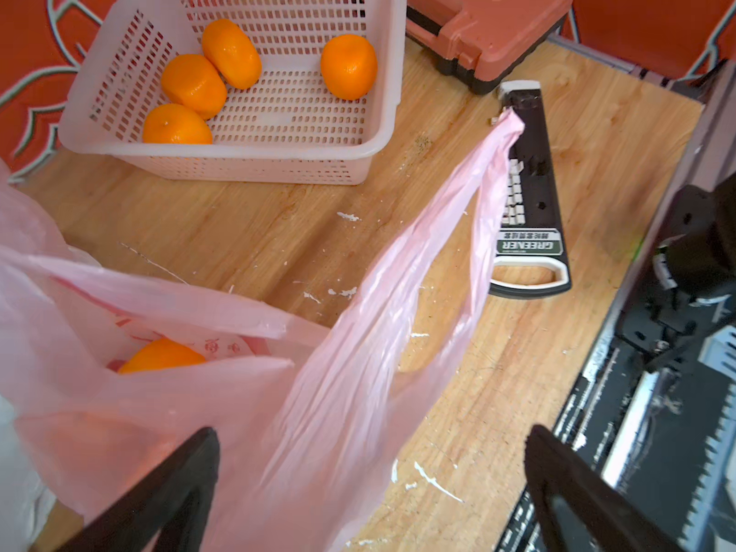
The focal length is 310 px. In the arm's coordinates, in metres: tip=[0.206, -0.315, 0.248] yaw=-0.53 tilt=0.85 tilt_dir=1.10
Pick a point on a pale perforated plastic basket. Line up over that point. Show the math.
Pale perforated plastic basket: at (289, 133)
Where the gripper would land: (387, 413)
Offset right in the image ≈ -0.128 m
Offset up in the image ≈ 0.329 m
Image right, in the arm's axes = (cos(yaw), sin(yaw)) = (cos(-0.53), sin(-0.53)) = (0.863, -0.506)
Image up, in the arm's axes = (-sin(yaw), cos(yaw)) = (0.506, 0.863)
Move = offset right * image right + offset up * image up = -0.128 * (0.863, -0.506) + 0.329 * (0.506, 0.863) = (0.056, 0.349) m
New position = tip + move = (0.206, -0.315) + (0.056, 0.349) = (0.262, 0.034) m
Length of the move = sqrt(0.056^2 + 0.349^2) = 0.353 m
Lined up already (within 0.02 m)? 0.353 >= 0.02, so no
